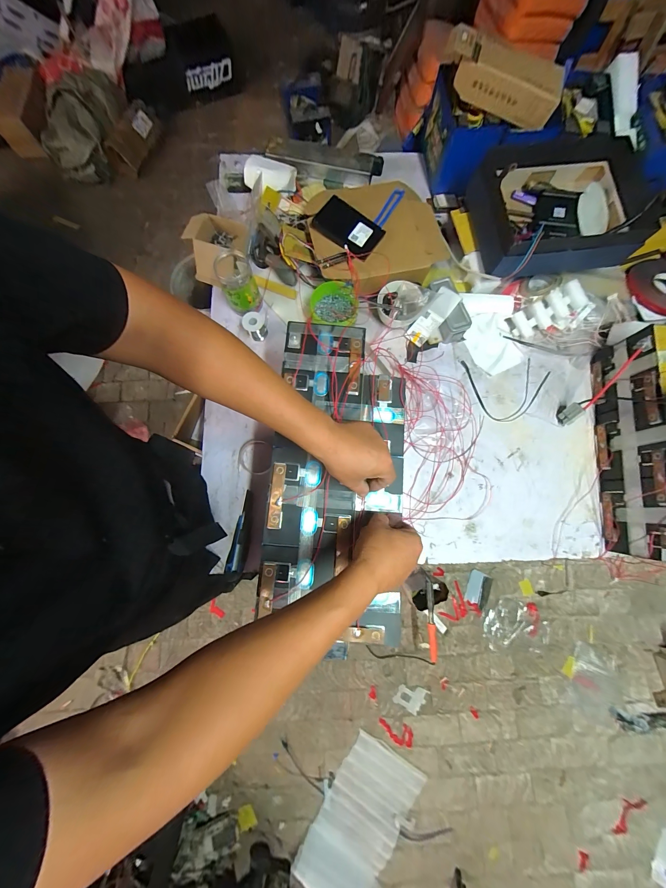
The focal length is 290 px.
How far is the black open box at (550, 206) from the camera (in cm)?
70.4
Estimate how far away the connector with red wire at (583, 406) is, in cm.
66.6
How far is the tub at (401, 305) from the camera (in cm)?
75.6
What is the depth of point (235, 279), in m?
0.684
